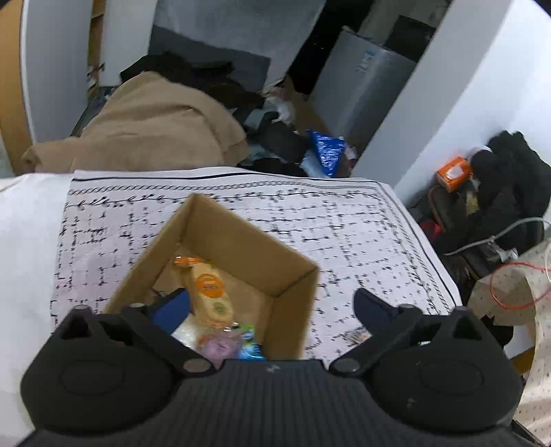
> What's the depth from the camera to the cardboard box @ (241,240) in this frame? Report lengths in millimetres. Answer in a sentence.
The cardboard box @ (241,240) is at a depth of 267 mm.
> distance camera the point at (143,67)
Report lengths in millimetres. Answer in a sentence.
The point at (143,67) has a depth from the camera of 1087 mm.
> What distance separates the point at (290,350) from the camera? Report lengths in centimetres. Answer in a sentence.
Along the camera's viewing axis, the point at (290,350) is 20.9 cm out.
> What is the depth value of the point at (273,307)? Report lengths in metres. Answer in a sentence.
The estimated depth of the point at (273,307) from the camera is 0.303 m.
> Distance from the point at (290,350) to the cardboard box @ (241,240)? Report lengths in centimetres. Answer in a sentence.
Measured point to point, the cardboard box @ (241,240) and the point at (290,350) are 12.3 cm apart.
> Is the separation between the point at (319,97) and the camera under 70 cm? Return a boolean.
False
